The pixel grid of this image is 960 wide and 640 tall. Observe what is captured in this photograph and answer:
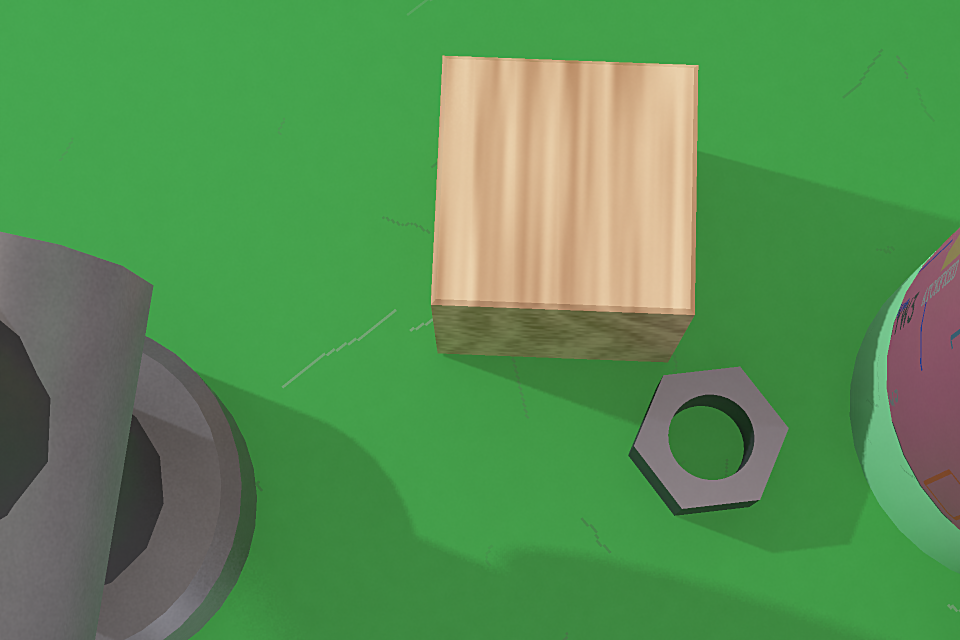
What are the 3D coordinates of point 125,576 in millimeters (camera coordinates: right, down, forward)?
(-79, 57, 379)

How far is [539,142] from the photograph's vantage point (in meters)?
0.377

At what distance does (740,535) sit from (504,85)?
0.410 ft

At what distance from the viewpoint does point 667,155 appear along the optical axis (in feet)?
1.233

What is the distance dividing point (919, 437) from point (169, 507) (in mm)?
165

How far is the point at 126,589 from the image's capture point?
378 millimetres

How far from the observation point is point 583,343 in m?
0.405

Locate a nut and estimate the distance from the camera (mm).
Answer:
(735, 404), 407 mm

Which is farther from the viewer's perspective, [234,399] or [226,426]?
[234,399]

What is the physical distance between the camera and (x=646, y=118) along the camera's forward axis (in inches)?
14.87

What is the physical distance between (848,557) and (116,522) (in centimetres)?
17.8

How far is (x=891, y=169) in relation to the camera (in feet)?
1.427

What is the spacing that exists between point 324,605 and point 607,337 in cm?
9.5

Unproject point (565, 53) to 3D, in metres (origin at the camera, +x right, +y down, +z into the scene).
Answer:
(0.022, -0.069, 0.442)

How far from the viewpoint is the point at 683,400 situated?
15.95 inches

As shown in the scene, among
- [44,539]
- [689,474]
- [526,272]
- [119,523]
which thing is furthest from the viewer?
[689,474]

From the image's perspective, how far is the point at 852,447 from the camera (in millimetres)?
420

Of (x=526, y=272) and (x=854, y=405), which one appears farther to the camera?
(x=854, y=405)
